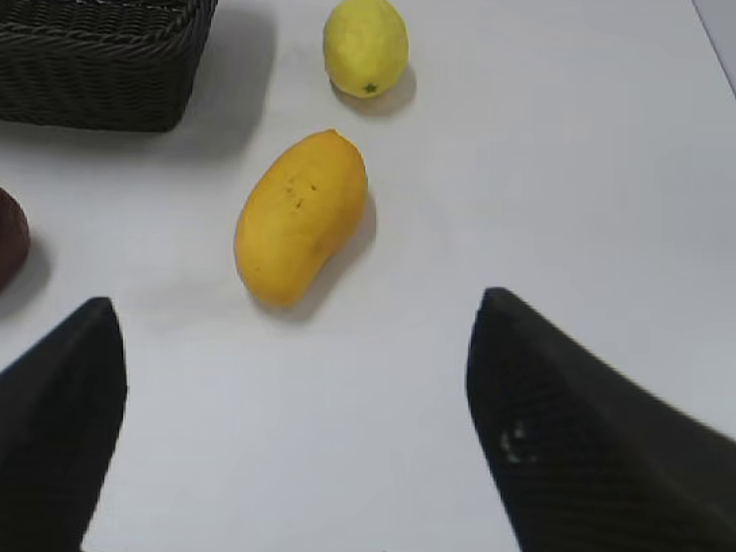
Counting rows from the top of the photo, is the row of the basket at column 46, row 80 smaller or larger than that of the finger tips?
smaller
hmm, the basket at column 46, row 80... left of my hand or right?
left
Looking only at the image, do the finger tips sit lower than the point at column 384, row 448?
no
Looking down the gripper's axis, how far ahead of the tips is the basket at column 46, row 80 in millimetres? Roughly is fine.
309
